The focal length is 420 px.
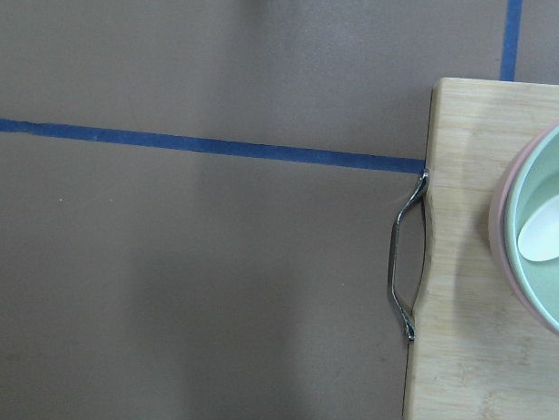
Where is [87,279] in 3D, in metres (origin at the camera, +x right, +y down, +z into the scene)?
(-0.142, 0.052, 0.313)

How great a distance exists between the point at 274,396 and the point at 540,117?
0.265m

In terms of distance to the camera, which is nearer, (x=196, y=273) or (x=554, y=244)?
(x=554, y=244)

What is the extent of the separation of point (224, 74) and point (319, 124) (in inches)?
3.07

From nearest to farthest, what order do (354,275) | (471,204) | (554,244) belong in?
(554,244)
(471,204)
(354,275)

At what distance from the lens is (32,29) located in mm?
315

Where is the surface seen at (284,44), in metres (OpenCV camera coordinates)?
(0.003, -0.119, 0.303)

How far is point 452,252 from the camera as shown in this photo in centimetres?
28.1

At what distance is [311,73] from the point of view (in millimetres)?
302

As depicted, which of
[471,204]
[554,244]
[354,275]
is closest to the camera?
[554,244]

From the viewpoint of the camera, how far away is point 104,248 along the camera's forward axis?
1.024 ft

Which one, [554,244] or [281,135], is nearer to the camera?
[554,244]

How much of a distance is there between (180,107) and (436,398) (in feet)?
0.886

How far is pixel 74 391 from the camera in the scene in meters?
0.314

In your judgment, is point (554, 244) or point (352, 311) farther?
point (352, 311)

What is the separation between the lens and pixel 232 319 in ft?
1.006

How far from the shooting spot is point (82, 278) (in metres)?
0.313

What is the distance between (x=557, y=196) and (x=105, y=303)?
0.307 metres

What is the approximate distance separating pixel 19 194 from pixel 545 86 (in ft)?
1.244

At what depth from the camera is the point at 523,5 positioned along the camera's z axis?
292mm

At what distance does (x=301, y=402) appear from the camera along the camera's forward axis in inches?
11.95

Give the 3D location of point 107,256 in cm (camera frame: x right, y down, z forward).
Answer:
(-12.7, 3.4, 31.2)

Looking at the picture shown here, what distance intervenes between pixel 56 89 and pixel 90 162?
60mm
